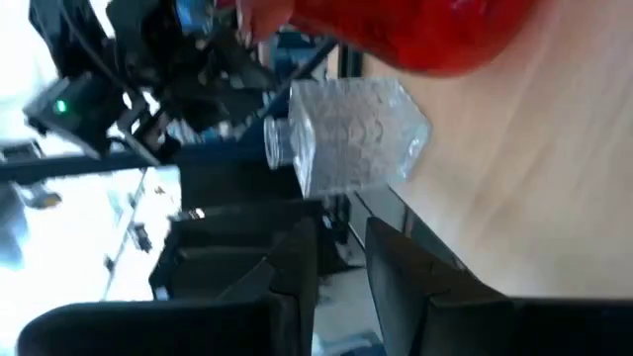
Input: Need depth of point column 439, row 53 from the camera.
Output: roughly 115 mm
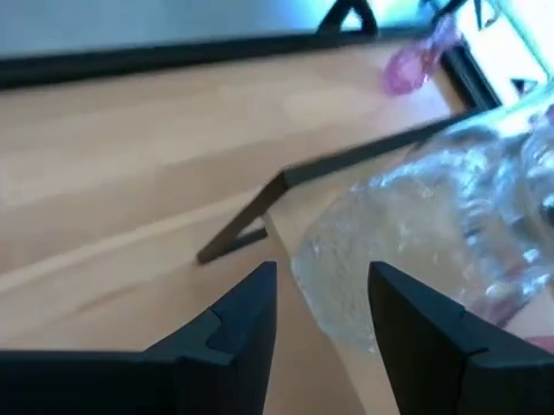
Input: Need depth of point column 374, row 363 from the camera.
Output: roughly 200 mm
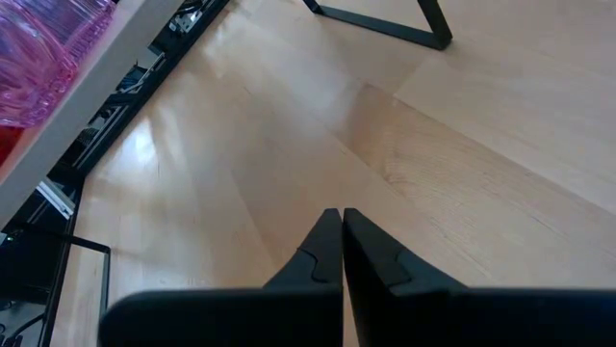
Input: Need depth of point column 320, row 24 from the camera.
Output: roughly 344 mm
